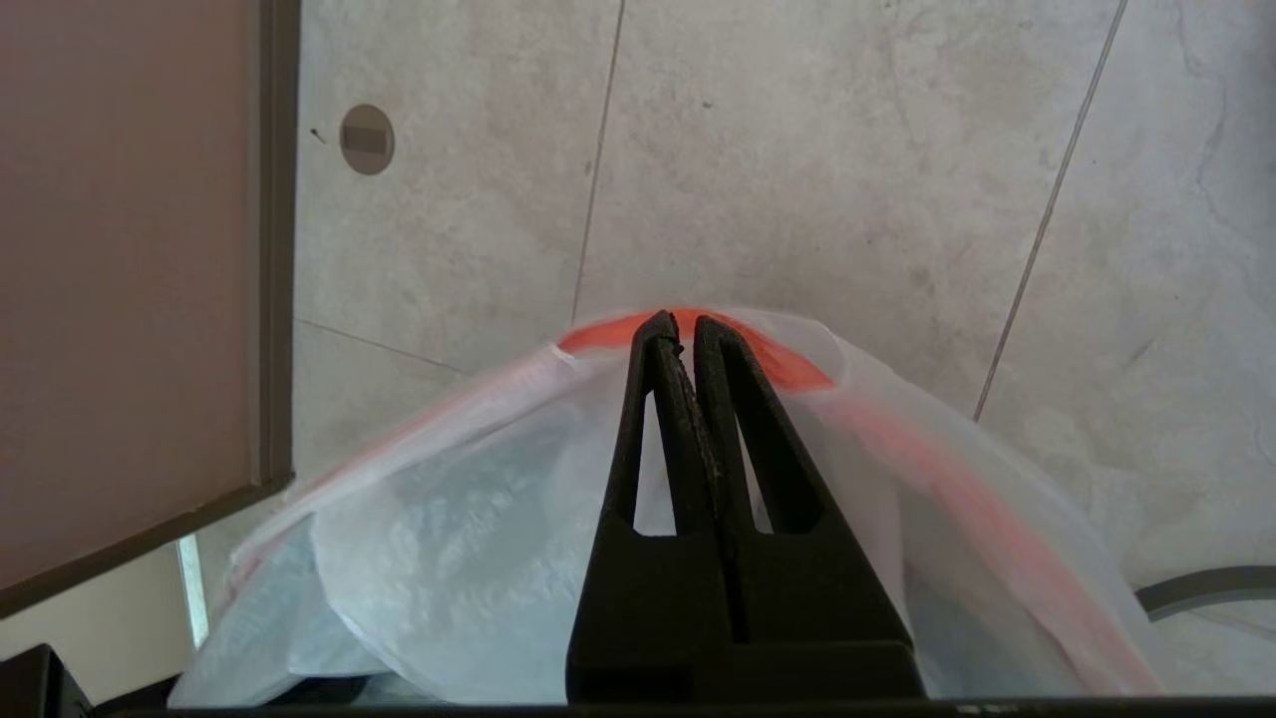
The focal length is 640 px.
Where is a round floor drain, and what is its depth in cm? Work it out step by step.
Location: (365, 126)
Edge pixels: (366, 105), (366, 175)
Size in pixels = 175 - 105 = 70 px
Physical size ≈ 6.0 cm
Depth = focal length · physical size / size in pixels = 640 · 6.0 / 70 = 54.9 cm
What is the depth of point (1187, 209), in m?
0.369
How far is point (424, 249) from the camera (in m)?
0.573
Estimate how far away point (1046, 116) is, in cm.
38.5
